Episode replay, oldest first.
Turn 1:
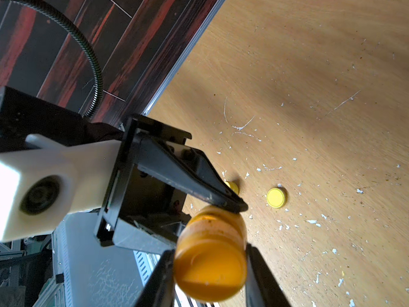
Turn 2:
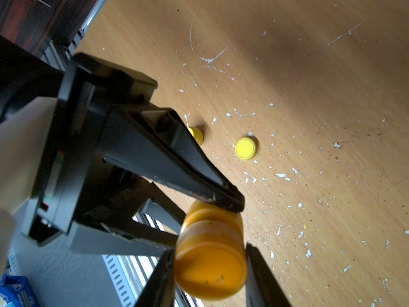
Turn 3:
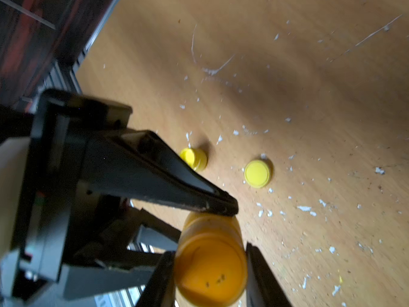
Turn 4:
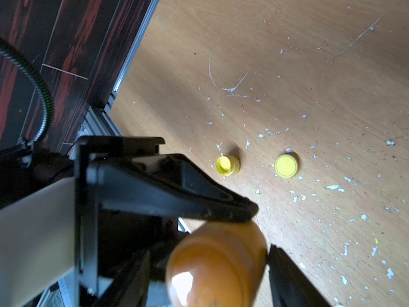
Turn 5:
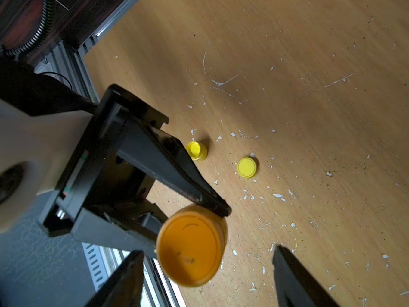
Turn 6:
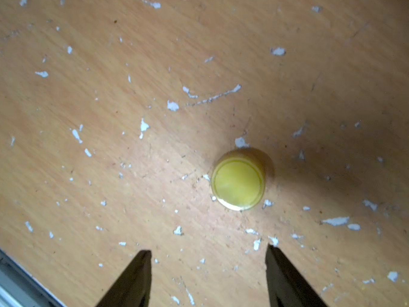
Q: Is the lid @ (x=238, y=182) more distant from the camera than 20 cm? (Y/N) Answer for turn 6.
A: N
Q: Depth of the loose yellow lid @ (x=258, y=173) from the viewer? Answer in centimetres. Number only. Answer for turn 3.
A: 25.5
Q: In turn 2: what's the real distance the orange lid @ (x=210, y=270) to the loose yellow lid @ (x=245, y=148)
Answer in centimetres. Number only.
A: 24.3
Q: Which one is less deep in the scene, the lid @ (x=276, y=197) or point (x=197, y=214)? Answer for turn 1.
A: point (x=197, y=214)
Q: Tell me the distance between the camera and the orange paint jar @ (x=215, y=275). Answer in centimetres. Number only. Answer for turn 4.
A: 7.2
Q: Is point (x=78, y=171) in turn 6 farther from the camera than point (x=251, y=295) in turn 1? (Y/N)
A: Y
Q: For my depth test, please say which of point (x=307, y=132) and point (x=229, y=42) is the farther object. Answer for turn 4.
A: point (x=229, y=42)
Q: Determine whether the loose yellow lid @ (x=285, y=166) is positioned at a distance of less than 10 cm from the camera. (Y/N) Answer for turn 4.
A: N
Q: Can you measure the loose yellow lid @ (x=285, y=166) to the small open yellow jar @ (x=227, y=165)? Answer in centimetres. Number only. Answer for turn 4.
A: 9.0
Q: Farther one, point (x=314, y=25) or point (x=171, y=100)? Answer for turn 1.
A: point (x=171, y=100)
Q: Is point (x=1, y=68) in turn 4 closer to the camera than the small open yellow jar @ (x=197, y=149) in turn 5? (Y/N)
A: N
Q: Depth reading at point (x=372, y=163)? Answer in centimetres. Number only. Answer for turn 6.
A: 11.3
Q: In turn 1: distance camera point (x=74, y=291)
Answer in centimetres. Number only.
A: 70.5
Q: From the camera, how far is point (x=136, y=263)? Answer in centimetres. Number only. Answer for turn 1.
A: 55.1
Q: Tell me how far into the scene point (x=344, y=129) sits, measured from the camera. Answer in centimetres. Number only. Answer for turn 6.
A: 11.2
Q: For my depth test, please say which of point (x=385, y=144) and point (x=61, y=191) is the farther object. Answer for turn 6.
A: point (x=61, y=191)
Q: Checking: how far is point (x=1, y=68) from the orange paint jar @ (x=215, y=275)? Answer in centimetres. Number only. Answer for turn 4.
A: 66.1
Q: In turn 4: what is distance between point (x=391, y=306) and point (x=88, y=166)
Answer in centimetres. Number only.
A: 34.9
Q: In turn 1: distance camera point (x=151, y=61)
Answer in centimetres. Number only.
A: 68.8
